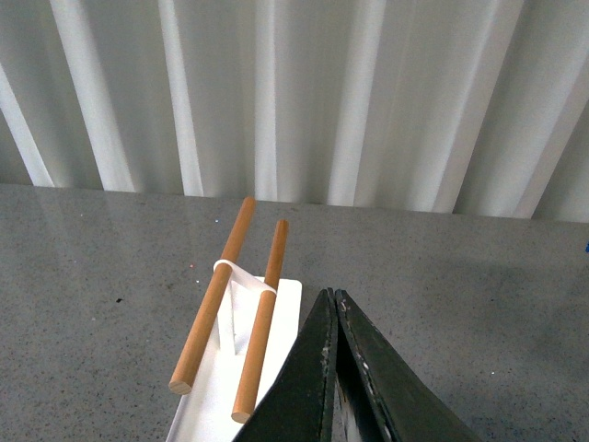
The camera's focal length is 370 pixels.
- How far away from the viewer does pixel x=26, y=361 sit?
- Close to 388 millimetres.
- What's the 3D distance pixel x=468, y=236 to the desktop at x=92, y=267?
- Somewhere around 600 millimetres.
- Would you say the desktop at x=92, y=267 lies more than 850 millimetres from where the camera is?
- No
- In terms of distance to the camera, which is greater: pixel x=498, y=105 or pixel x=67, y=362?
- Pixel x=498, y=105 lies farther out.
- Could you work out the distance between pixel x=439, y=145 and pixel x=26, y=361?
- The distance is about 646 millimetres.
